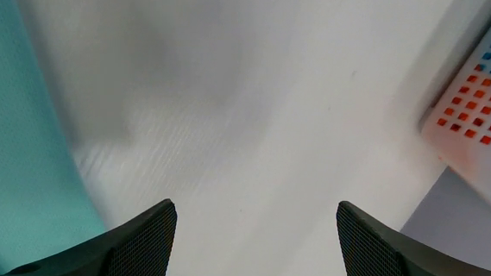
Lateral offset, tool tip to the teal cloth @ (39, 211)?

left by 104 millimeters

